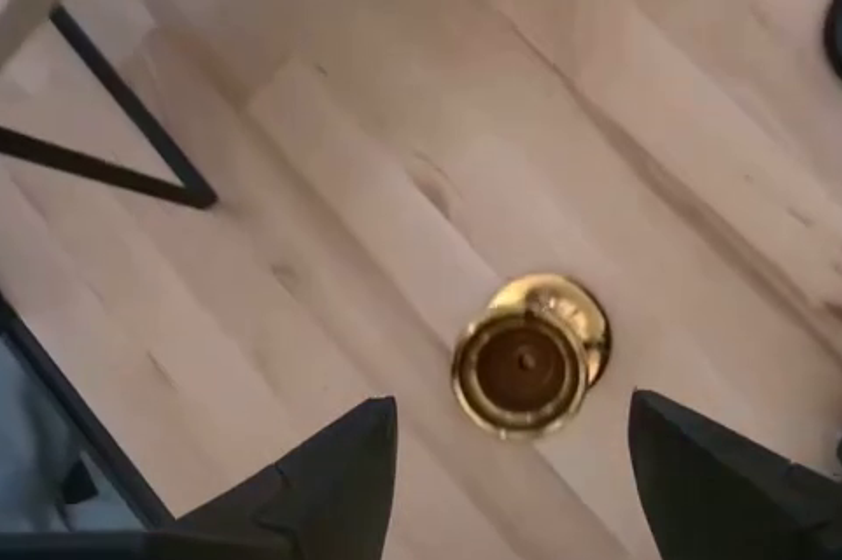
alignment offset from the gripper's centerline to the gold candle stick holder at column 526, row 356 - right by 0.018 m and down by 0.061 m
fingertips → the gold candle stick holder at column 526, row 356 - 0.173 m
